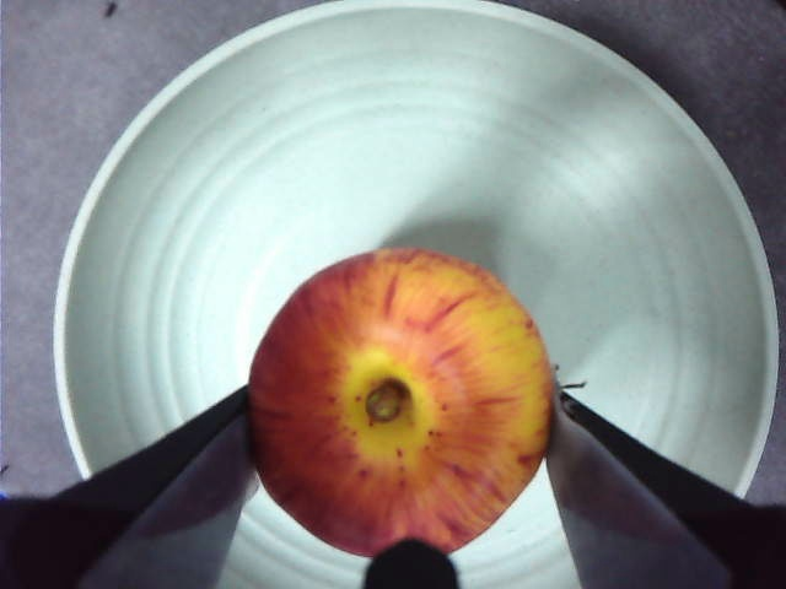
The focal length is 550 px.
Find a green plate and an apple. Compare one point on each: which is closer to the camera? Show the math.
Green plate: pixel (613, 184), depth ≈ 16.3 cm
Apple: pixel (399, 394), depth ≈ 11.2 cm
Depths: 11.2 < 16.3
Answer: apple
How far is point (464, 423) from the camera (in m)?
0.109
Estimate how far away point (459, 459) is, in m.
0.109
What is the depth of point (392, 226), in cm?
17.0
